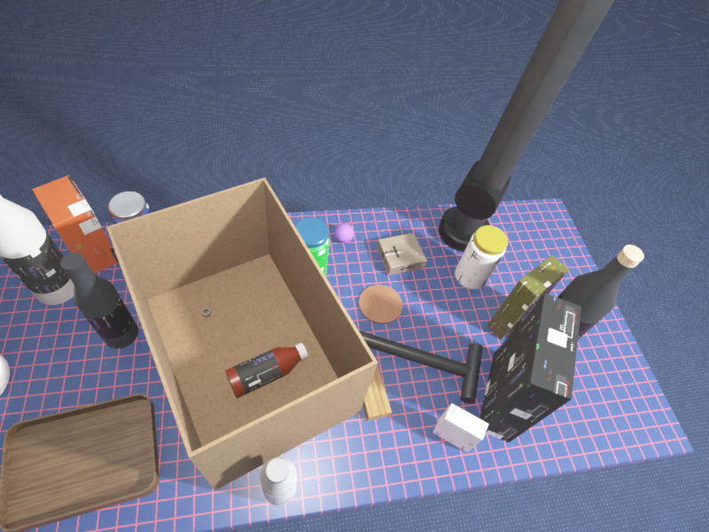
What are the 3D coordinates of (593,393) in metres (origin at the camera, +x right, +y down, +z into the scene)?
(0.450, 0.239, 0.892)

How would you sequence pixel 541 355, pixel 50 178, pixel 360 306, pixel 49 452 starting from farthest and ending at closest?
pixel 50 178
pixel 360 306
pixel 49 452
pixel 541 355

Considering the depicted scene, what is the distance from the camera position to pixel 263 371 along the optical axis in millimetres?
795

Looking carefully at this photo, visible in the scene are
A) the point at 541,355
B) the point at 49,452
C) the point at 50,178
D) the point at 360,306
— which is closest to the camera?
the point at 541,355

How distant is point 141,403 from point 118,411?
0.04 metres

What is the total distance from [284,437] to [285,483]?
0.07m

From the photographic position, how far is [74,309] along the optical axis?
878mm

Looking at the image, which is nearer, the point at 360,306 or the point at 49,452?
the point at 49,452

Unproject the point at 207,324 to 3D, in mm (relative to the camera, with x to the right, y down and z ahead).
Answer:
(-274, 110, 886)

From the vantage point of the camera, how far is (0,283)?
35.15 inches

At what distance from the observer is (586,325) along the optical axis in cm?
80.6

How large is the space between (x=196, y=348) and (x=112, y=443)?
0.20 meters

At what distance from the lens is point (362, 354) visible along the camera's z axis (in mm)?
675

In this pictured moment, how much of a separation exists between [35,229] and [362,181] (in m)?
1.83

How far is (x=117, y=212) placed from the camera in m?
0.86

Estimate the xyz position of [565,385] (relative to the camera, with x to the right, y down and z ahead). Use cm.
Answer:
(28.8, 16.3, 64.6)

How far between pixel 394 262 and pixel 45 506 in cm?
70.6

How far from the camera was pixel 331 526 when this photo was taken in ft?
5.10

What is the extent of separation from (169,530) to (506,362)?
1.919ft

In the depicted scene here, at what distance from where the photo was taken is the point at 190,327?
879mm

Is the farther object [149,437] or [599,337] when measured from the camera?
[599,337]

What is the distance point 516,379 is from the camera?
709 millimetres

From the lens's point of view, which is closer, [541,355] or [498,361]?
[541,355]
